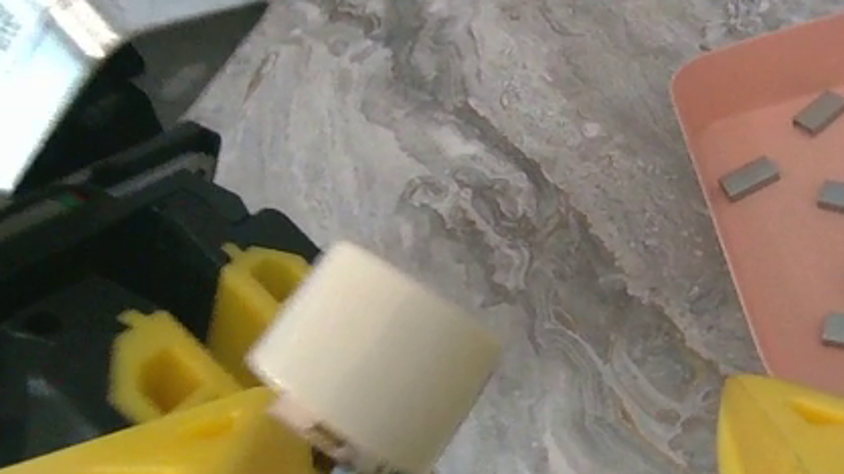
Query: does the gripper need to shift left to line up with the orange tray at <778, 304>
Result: No.
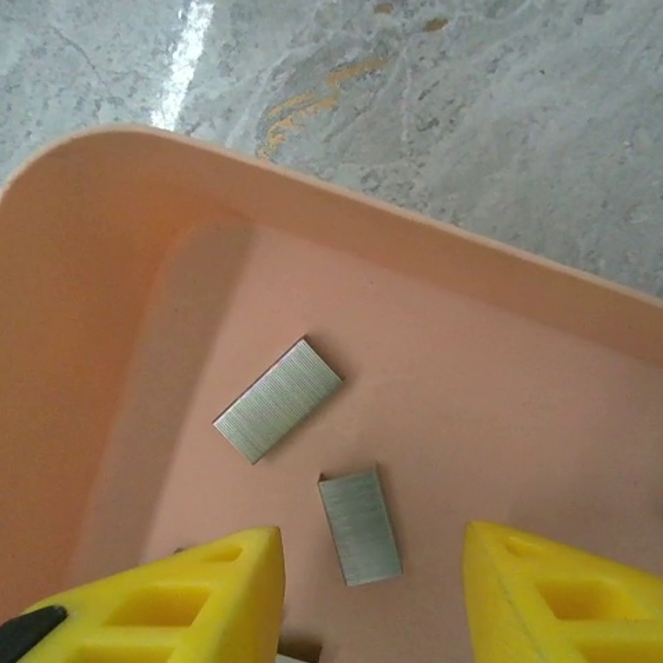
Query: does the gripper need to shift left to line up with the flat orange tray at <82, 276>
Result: Yes.
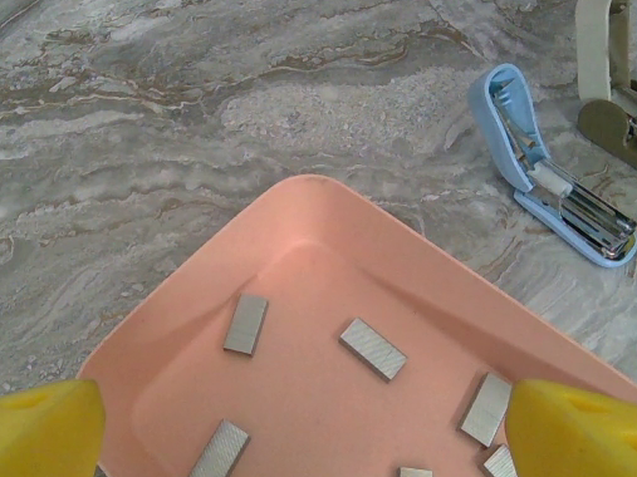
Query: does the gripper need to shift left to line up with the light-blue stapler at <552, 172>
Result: No.
